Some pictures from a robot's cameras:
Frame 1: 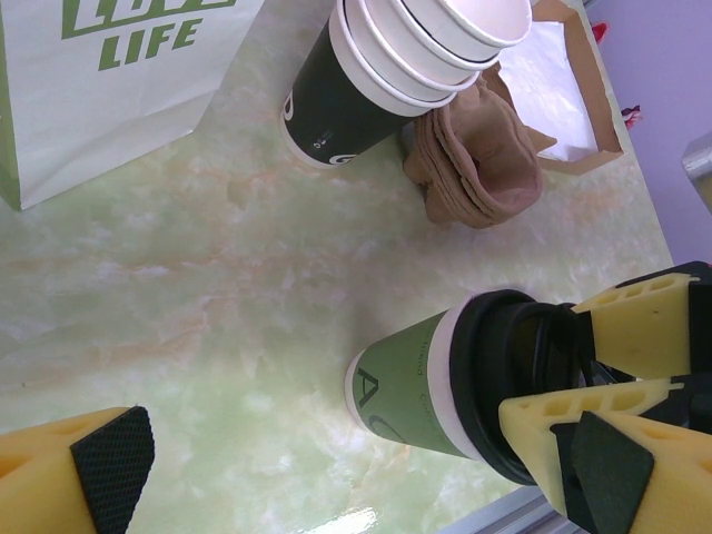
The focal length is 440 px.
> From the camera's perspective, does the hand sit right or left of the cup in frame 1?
left
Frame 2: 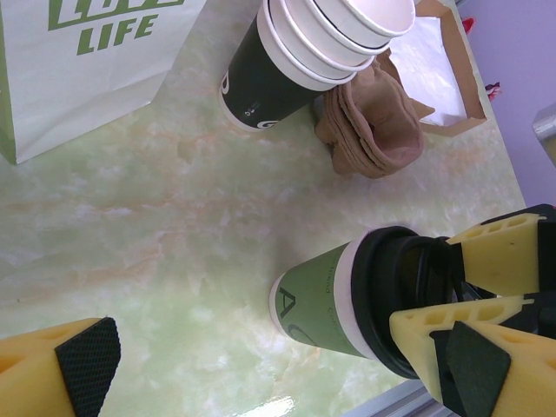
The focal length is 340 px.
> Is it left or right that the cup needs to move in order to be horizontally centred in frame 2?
left
